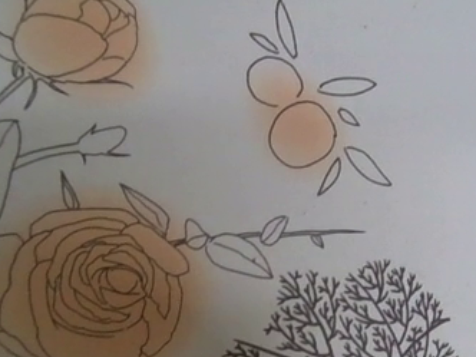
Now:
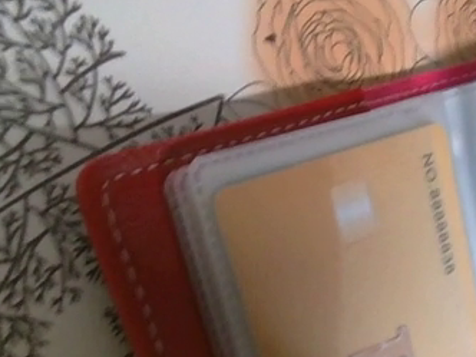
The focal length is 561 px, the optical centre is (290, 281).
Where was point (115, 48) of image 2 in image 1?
[443, 315]
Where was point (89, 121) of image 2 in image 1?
out of view
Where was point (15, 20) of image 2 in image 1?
[375, 304]
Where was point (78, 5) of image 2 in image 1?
[419, 285]
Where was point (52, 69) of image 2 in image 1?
[397, 338]
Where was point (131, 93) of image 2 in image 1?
[451, 351]
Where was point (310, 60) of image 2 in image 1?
out of view
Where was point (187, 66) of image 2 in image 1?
out of view
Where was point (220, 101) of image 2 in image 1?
out of view
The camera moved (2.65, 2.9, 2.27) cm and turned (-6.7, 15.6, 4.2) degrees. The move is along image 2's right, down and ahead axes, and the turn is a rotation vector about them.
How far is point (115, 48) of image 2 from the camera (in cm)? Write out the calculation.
In image 1: (443, 315)
Lens distortion: small
Without the rotation = (443, 315) rotated by (6.7, -15.6, -4.2) degrees = (286, 244)
Parallax in y = 244 - 48 = 196 px
Pixels from centre = 244 - 281 = -37 px
Depth = (focal length · move down - pixels from centre · move ahead) / parallax = (561 · 2.9 - (-37) · 2.27) / 196 = (1626.9 - (-83.99)) / 196 = 1710.89 / 196 = 8.7 cm
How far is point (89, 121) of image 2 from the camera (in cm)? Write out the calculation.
In image 1: out of view, so can't triangulate
Depth ≈ 8.5 cm
